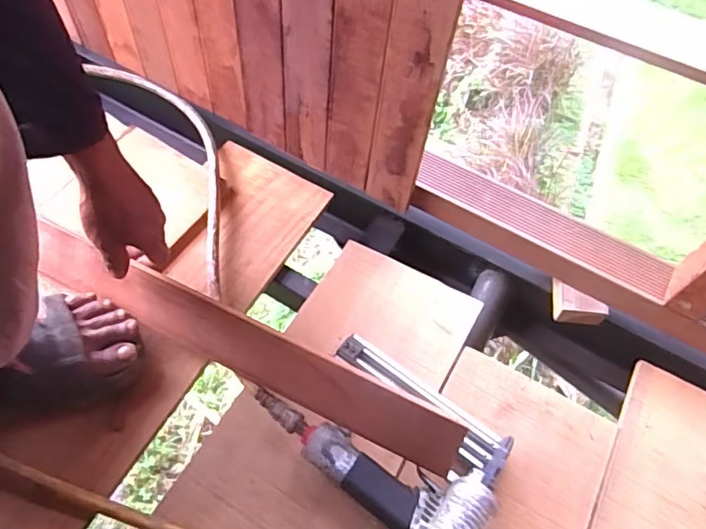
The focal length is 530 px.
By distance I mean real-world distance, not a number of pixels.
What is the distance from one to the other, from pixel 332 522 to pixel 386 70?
18.71 inches

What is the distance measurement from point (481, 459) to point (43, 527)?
1.444ft

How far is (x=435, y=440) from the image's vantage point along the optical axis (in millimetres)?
511

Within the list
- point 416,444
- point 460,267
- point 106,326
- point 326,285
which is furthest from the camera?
point 460,267

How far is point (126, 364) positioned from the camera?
571 millimetres

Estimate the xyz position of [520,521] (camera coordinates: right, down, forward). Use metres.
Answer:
(0.172, 0.263, 0.543)

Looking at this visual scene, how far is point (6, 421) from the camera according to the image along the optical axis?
1.766ft

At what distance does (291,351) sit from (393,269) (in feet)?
0.672

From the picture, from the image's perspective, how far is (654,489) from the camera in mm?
570

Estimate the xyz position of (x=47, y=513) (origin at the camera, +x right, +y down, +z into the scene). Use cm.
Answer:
(-30.5, 24.8, 52.9)

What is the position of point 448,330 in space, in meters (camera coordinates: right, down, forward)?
(0.117, 0.081, 0.654)

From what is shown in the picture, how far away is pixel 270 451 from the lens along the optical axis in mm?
562

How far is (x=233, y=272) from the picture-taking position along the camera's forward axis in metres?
0.675

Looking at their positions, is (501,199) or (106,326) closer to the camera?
(106,326)

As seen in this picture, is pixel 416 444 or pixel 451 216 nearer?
pixel 416 444

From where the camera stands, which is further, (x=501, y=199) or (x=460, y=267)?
(x=460, y=267)

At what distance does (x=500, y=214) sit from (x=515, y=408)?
0.793 ft

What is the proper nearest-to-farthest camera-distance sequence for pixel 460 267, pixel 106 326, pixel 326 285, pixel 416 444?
1. pixel 416 444
2. pixel 106 326
3. pixel 326 285
4. pixel 460 267

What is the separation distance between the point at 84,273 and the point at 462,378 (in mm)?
456

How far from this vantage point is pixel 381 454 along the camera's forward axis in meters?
0.564

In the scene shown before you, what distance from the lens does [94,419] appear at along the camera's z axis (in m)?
0.563

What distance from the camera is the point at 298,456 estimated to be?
0.560 m

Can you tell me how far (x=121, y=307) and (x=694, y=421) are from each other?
2.200 feet
